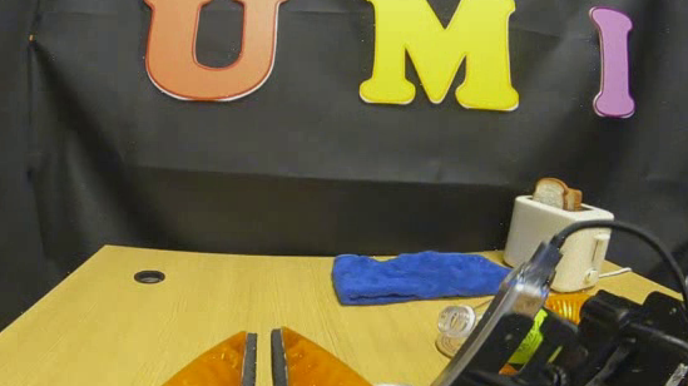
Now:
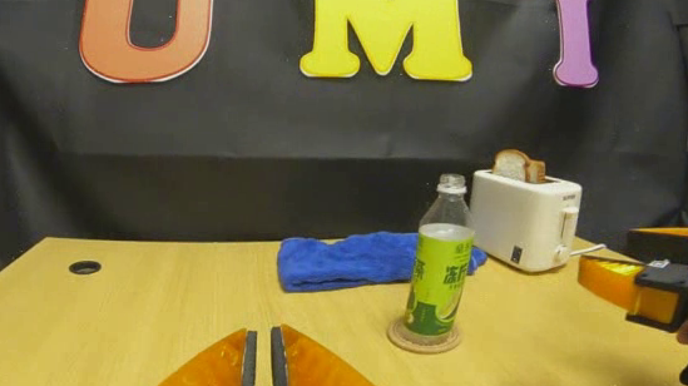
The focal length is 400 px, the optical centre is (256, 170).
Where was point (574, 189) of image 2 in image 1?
[606, 217]
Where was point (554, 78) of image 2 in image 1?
[594, 108]
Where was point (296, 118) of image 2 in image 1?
[353, 141]
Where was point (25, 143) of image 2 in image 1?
[88, 153]
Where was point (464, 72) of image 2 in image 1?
[511, 102]
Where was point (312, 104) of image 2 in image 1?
[369, 129]
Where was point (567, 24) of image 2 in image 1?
[607, 55]
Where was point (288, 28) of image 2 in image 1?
[349, 54]
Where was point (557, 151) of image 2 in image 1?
[593, 179]
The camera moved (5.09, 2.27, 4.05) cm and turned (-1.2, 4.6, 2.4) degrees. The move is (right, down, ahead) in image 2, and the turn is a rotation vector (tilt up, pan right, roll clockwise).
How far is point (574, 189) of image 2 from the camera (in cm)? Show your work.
Match in image 1: (606, 217)
Lens distortion: too large to triangulate
Depth ≈ 47.3 cm
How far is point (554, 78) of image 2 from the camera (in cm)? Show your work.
Match in image 1: (594, 108)
Lens distortion: too large to triangulate
Depth ≈ 64.5 cm
